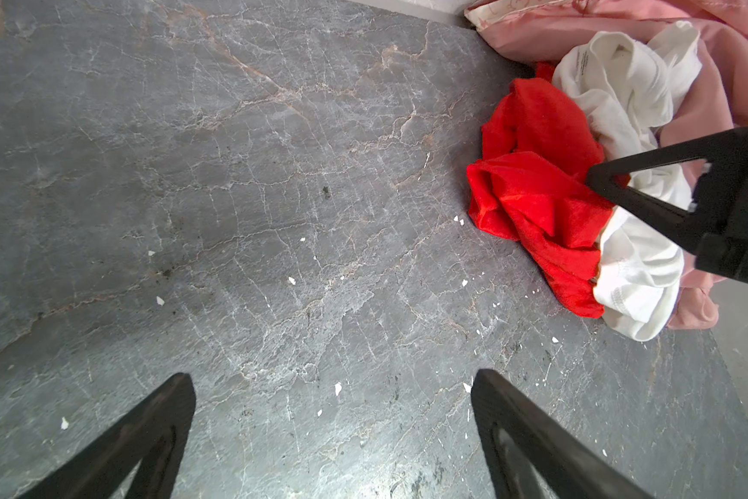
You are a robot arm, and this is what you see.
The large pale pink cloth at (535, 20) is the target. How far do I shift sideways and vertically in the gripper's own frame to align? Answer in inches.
Move 9.1 inches right and 5.4 inches up.
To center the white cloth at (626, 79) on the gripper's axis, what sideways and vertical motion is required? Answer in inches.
Move 10.3 inches right and 3.2 inches up.
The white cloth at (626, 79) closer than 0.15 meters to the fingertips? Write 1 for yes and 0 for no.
0
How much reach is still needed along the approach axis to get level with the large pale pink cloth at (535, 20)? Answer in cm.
Looks like 32.7 centimeters.
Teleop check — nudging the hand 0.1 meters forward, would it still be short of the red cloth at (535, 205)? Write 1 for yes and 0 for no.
1
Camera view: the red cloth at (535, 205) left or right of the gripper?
From what I can see, right.
